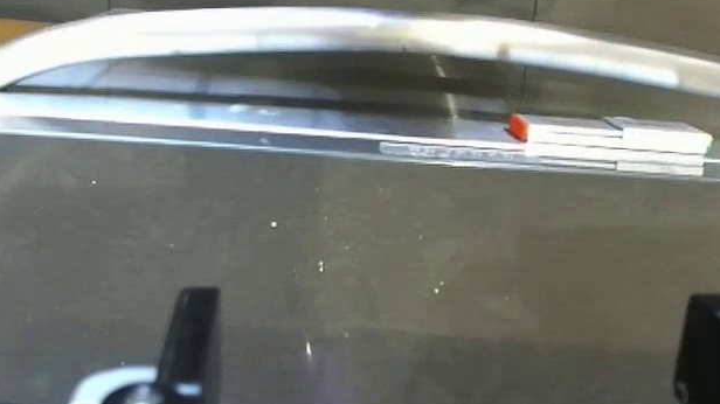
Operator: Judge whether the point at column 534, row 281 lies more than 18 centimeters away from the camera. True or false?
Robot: True.
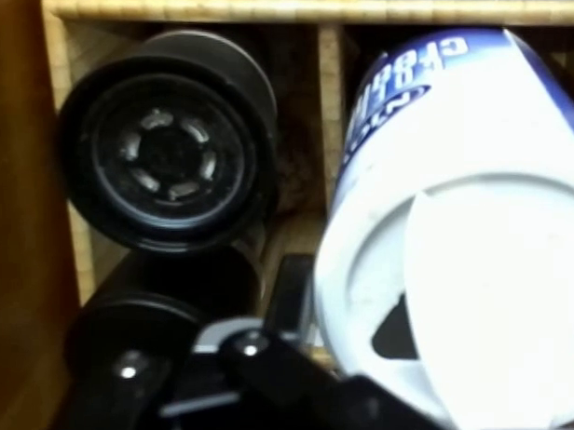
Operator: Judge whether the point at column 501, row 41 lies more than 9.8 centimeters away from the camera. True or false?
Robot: True.
